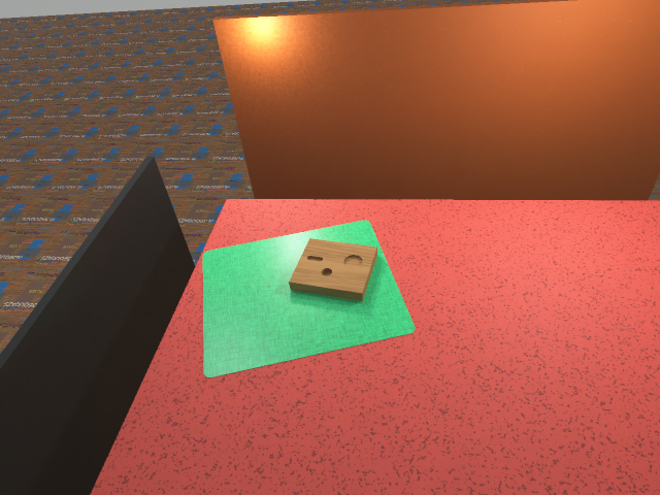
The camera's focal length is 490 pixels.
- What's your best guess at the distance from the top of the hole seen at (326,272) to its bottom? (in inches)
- 0.4 in
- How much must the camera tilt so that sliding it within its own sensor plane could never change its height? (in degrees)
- 48°
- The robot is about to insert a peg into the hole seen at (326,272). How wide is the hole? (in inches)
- 0.9 in
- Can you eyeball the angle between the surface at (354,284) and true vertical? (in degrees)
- 90°
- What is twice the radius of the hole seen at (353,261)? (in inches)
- 1.6 in
